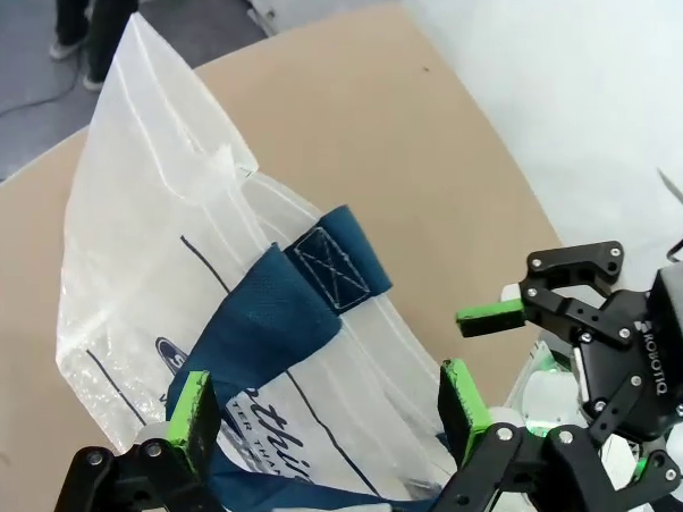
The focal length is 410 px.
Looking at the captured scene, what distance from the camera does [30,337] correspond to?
276mm

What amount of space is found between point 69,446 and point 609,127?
1.271m

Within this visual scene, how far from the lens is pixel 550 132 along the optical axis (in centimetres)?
104.9

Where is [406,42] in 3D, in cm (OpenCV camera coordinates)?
(10.4, -35.3, 61.0)

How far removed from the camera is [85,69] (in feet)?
3.666

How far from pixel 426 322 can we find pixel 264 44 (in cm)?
40.4

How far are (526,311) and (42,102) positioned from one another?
1517 millimetres

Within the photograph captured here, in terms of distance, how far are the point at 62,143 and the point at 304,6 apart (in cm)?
127.7

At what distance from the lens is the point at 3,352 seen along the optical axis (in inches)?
10.20

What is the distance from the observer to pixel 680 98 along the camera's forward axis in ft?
2.385

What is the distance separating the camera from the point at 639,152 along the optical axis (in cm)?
89.3

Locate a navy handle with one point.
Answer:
[286,315]

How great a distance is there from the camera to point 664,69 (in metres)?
0.723

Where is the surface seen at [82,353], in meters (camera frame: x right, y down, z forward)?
(-0.215, 0.077, 0.286)

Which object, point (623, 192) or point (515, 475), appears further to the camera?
point (623, 192)

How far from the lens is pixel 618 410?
139 millimetres

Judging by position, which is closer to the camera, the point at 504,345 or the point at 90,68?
the point at 504,345

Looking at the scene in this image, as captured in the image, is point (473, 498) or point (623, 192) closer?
point (473, 498)
